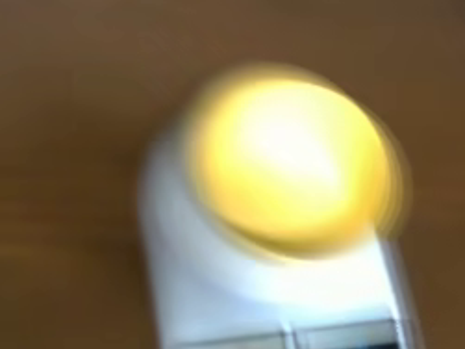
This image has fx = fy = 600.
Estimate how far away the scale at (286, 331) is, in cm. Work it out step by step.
Physical size ~ 16.2 cm
Edge pixels: (154, 296), (395, 254)
Size in the image = sqrt((395 - 154)**2 + (296 - 254)**2) = 245 px
Depth = focal length * physical size / size in the image = 600 * 16.2 / 245 = 39.7 cm
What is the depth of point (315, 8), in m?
0.512
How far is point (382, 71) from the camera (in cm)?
50.0
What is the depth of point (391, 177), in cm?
35.5
